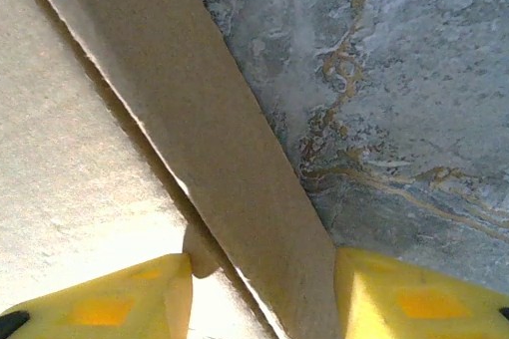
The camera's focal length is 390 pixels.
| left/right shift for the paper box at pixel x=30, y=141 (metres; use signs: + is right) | -0.057 |
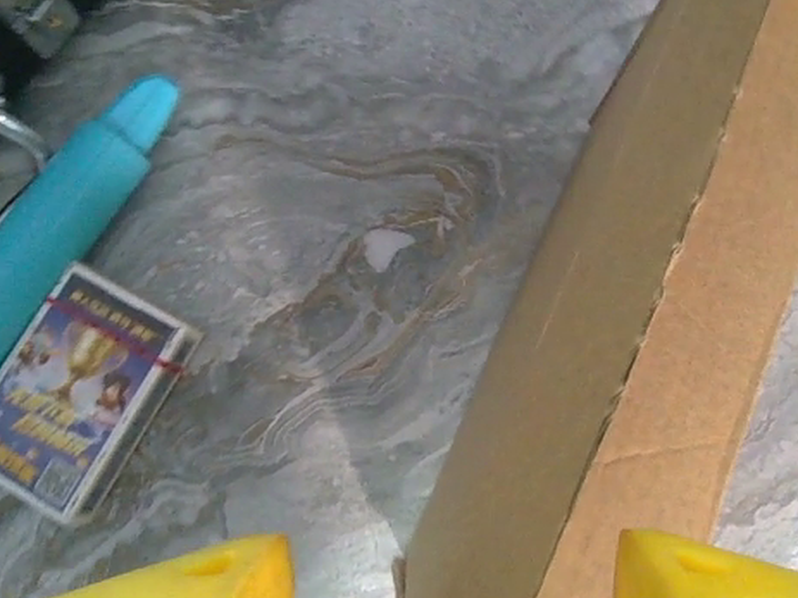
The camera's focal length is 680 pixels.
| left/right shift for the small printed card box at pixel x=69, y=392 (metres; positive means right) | -0.150 |
